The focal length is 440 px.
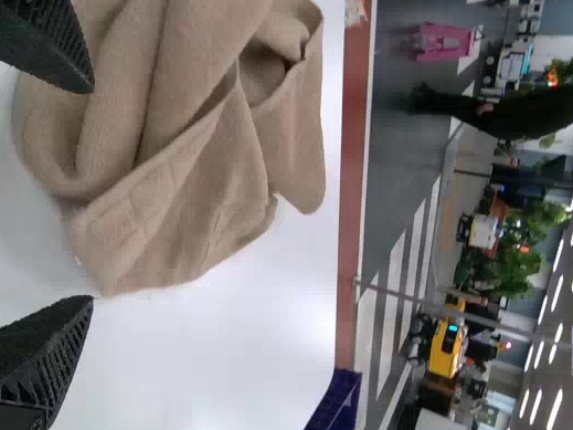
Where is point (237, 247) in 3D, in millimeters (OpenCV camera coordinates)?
(-47, 31, 420)

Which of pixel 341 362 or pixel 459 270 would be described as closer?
pixel 341 362

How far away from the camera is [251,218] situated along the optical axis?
37.8 centimetres

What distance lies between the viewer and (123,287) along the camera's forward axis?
11.72 inches

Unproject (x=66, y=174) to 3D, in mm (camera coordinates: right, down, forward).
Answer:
(-118, -22, 225)

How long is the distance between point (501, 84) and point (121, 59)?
954.5 centimetres

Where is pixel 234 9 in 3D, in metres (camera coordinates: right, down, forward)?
(-0.032, -0.127, 0.259)

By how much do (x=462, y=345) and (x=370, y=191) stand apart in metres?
4.427

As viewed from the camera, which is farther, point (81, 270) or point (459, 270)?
point (459, 270)

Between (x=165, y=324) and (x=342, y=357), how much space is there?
3764 millimetres

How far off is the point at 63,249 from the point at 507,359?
1099.6cm

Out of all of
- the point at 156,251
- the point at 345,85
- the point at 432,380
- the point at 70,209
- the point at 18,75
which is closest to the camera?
the point at 18,75

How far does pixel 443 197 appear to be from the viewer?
6749 millimetres

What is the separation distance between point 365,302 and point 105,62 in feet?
13.716

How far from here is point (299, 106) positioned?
0.393m

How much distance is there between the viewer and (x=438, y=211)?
6.730 m

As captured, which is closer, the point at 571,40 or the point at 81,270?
the point at 81,270

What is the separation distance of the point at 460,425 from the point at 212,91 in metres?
8.682

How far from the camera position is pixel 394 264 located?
4.974 m

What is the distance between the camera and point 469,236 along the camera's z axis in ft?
29.284

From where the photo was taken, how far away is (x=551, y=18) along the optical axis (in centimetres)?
1178.9

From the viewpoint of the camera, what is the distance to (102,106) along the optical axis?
22.8 cm

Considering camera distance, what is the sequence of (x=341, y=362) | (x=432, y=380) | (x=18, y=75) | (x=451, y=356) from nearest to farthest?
(x=18, y=75), (x=341, y=362), (x=451, y=356), (x=432, y=380)
